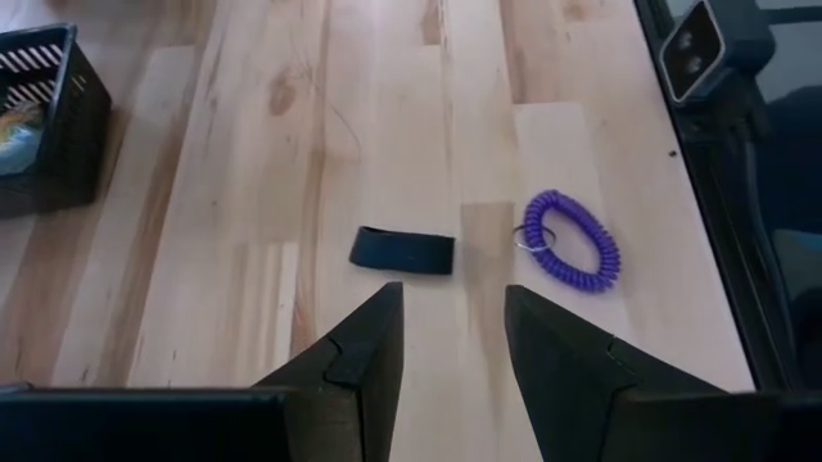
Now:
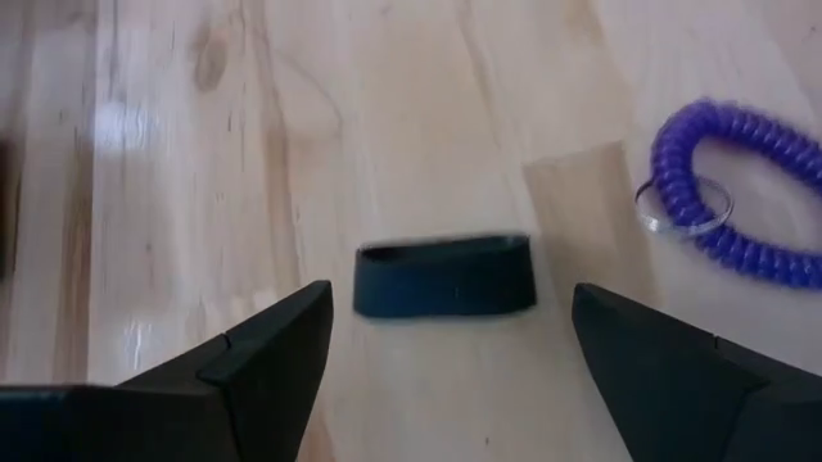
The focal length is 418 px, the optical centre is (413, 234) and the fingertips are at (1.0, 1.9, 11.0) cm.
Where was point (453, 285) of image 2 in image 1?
[410, 253]
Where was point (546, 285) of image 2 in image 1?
[459, 266]
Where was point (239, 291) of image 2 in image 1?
[275, 240]
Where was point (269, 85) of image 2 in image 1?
[319, 122]
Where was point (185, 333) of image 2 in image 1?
[232, 260]
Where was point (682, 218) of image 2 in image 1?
[531, 244]
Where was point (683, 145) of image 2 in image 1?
[540, 210]
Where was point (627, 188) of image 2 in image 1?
[511, 226]
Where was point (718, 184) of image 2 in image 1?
[552, 231]
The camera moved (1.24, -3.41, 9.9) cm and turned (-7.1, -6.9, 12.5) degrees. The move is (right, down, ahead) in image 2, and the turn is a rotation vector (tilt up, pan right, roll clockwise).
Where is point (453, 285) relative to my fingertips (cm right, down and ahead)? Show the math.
In image 1: (410, 253)
Lens distortion: small
Without the rotation = (410, 253) rotated by (7.1, 6.9, -12.5) degrees = (459, 196)
Parallax in y = 196 − 285 = -89 px
Pixels from centre = 196 − 234 = -38 px
Depth = (focal length × move down − pixels from centre × move ahead) ÷ parallax = (418 × (-3.41) − (-38) × 9.9) ÷ (-89) = (-1425.38 − (-376.2)) ÷ (-89) = -1049.18 ÷ (-89) = 11.8 cm
Right of the camera = (x − centre x) × depth ÷ focal length = (453 − 413) × 11.8 ÷ 418 = 1.1 cm
Down from the camera = (y − centre y) × depth ÷ focal length = (285 − 234) × 11.8 ÷ 418 = 1.4 cm
From the fingertips = (right, down, depth) − fingertips = (1.1, 1.4, 11.8) − (1.0, 1.9, 11.0) = (0.1, -0.5, 0.8) cm
Between the fingers? maybe
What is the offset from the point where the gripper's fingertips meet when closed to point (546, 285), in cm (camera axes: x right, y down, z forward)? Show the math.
In image 1: (459, 266)
Lens distortion: small
Without the rotation = (459, 266) rotated by (7.1, 6.9, -12.5) degrees = (511, 198)
Parallax in y = 198 − 285 = -87 px
Pixels from centre = 198 − 234 = -36 px
Depth = (focal length × move down − pixels from centre × move ahead) ÷ parallax = (418 × (-3.41) − (-36) × 9.9) ÷ (-87) = (-1425.38 − (-356.4)) ÷ (-87) = -1068.98 ÷ (-87) = 12.3 cm
Right of the camera = (x − centre x) × depth ÷ focal length = (546 − 413) × 12.3 ÷ 418 = 3.9 cm
Down from the camera = (y − centre y) × depth ÷ focal length = (285 − 234) × 12.3 ÷ 418 = 1.5 cm
From the fingertips = (right, down, depth) − fingertips = (3.9, 1.5, 12.3) − (1.0, 1.9, 11.0) = (2.9, -0.4, 1.3) cm
Between the fingers? maybe
